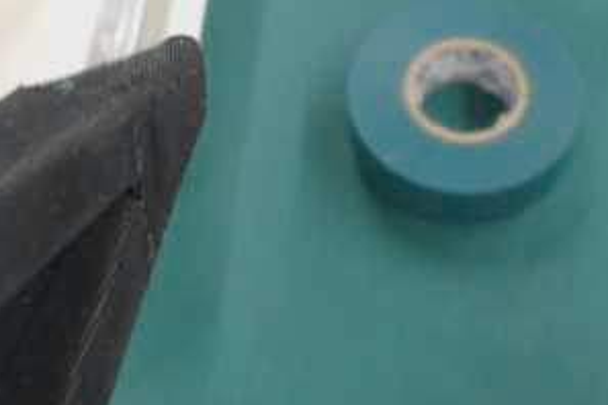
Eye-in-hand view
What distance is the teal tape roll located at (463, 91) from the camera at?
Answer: ~41.2cm
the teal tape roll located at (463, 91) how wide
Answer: ~6.9cm
